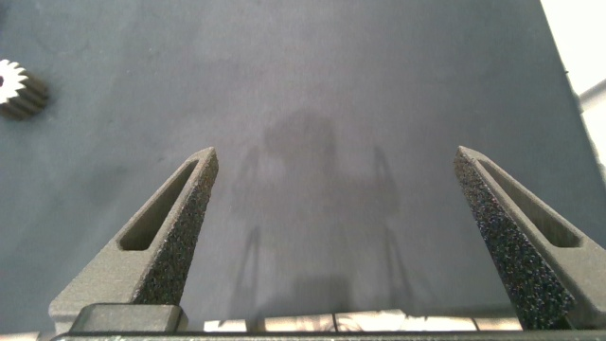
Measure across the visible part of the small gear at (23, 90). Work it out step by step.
Actual size ~ 4.1 cm
Opposite edges: (23, 68), (23, 118)
Apparent size = 118 - 68 = 50 px
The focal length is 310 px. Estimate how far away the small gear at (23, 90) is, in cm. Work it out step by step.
Distance = focal length * actual size / apparent size = 310 * 4.1 / 50 = 25.4 cm
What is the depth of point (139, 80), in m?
0.28
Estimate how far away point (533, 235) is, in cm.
8.0
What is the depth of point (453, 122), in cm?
27.4
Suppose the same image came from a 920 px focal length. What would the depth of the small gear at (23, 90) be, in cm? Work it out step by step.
Distance = focal length * actual size / apparent size = 920 * 4.1 / 50 = 75.4 cm
